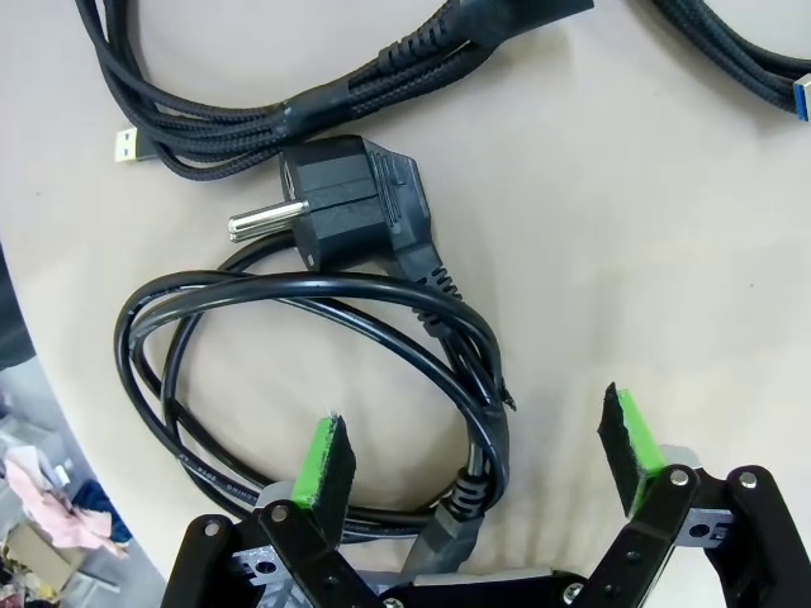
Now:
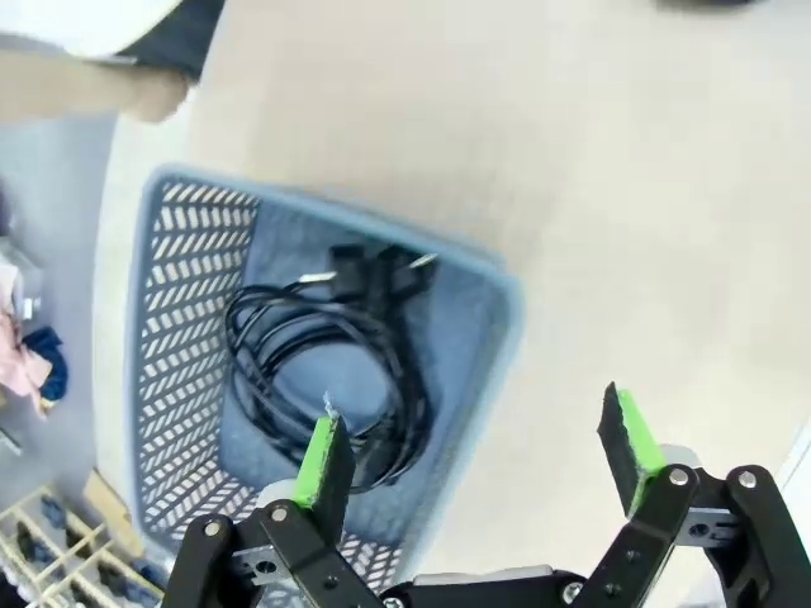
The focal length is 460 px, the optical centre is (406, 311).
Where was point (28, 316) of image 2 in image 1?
[66, 480]
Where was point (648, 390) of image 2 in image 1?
hidden
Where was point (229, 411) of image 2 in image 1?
out of view
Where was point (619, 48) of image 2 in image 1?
[714, 266]
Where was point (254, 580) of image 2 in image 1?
on the gripper
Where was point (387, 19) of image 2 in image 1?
[265, 348]
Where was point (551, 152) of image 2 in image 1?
hidden
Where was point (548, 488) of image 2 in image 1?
out of view
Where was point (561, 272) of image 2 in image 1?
hidden
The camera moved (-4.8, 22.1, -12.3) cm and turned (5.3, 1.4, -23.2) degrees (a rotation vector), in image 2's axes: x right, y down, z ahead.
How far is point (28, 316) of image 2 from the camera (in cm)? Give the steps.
In image 1: (66, 480)
Lens distortion: too large to triangulate
Depth ≈ 168.3 cm
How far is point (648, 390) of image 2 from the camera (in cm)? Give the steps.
In image 1: hidden, so can't triangulate
Depth ≈ 31.1 cm
